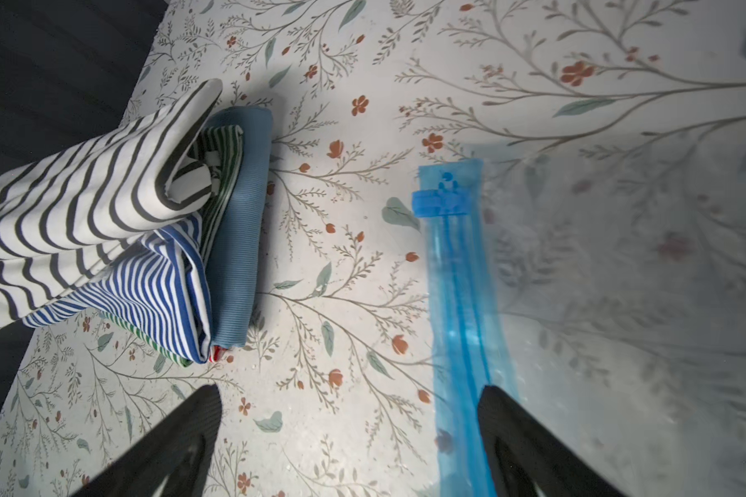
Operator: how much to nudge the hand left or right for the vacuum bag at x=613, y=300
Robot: 13.6 centimeters right
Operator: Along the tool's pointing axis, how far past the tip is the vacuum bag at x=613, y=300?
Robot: 5.7 centimeters
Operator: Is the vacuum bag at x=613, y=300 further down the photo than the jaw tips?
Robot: no
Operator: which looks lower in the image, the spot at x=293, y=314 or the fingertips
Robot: the fingertips
